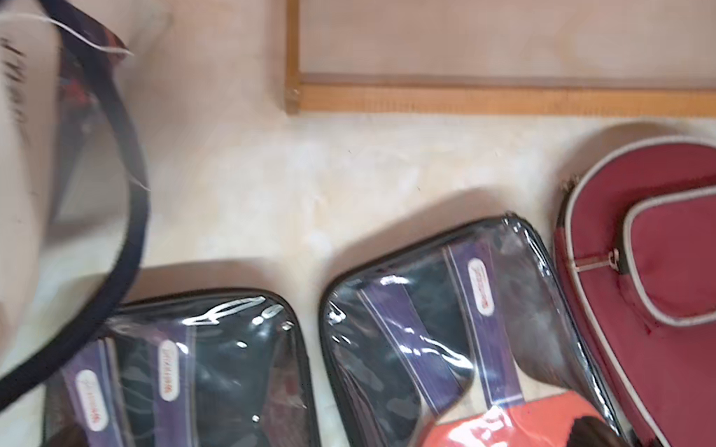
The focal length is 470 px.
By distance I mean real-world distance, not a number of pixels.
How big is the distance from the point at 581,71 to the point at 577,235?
151mm

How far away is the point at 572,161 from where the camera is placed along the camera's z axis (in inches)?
15.76

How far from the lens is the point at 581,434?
0.099 meters

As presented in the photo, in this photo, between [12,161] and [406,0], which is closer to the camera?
[12,161]

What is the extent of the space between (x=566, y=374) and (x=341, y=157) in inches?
8.35

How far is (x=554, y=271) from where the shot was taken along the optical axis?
1.131 ft

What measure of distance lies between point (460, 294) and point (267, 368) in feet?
0.449

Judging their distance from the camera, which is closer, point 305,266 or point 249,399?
point 249,399

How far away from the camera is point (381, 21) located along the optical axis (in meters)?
0.403

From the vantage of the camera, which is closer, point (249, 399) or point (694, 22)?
point (249, 399)

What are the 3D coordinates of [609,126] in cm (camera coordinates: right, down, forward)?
(21.1, -7.9, 41.1)

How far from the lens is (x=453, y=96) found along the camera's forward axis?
371 mm

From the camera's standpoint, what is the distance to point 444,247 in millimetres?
336

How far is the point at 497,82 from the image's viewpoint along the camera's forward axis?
0.404 metres

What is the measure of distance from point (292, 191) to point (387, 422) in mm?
166

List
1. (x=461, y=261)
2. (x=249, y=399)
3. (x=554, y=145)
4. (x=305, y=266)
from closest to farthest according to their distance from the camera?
(x=249, y=399) → (x=461, y=261) → (x=305, y=266) → (x=554, y=145)

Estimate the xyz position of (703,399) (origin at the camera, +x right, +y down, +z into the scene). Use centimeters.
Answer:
(22.2, 10.4, 33.5)

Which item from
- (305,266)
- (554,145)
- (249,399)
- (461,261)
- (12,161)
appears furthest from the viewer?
(554,145)

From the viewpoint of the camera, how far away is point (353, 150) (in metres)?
0.379

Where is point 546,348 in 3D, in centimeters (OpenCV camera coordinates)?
(12.4, 7.6, 33.5)

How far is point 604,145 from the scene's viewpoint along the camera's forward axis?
40.7 centimetres

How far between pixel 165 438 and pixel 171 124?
213 mm

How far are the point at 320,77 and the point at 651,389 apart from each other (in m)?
0.313
